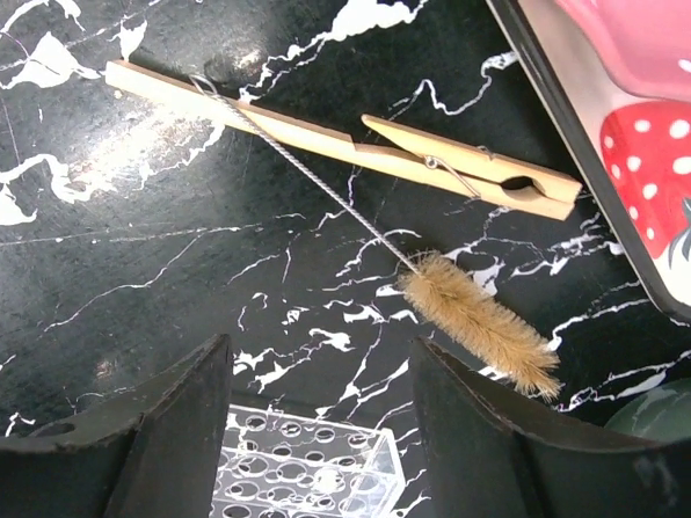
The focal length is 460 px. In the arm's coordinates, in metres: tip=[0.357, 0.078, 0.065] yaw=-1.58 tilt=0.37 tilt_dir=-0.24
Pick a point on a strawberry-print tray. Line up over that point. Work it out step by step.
Strawberry-print tray: pixel (627, 141)
Where the gripper would land: (308, 263)
Gap right in the picture ≈ 0.126 m
Gap up in the picture ≈ 0.051 m
Picture right, in the arm's axes = (cos(yaw), sin(yaw)) = (cos(-1.58), sin(-1.58)) = (-0.009, -1.000)
Picture up, in the arm's axes = (-sin(yaw), cos(yaw)) = (1.000, -0.009)
Move = gap right × picture right + gap up × picture up = 0.126 × (-0.009, -1.000) + 0.051 × (1.000, -0.009) = (0.050, -0.126) m
New position = tip + move = (0.357, 0.078) + (0.050, -0.126) = (0.407, -0.048) m
Distance to move = √(0.050² + (-0.126)²) = 0.136 m
Already lined up (within 0.02 m)? 0.136 ≥ 0.02, so no
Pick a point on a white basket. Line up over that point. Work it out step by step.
White basket: pixel (305, 486)
Where the gripper would land: (308, 263)
Gap right in the picture ≈ -0.006 m
Gap up in the picture ≈ -0.148 m
Picture right, in the arm's axes = (cos(yaw), sin(yaw)) = (cos(-1.58), sin(-1.58)) = (-0.009, -1.000)
Picture up, in the arm's axes = (-sin(yaw), cos(yaw)) = (1.000, -0.009)
Move = gap right × picture right + gap up × picture up = -0.006 × (-0.009, -1.000) + (-0.148) × (1.000, -0.009) = (-0.148, 0.007) m
New position = tip + move = (0.357, 0.078) + (-0.148, 0.007) = (0.209, 0.085) m
Distance to move = √((-0.148)² + 0.007²) = 0.148 m
Already lined up (within 0.02 m)? 0.148 ≥ 0.02, so no
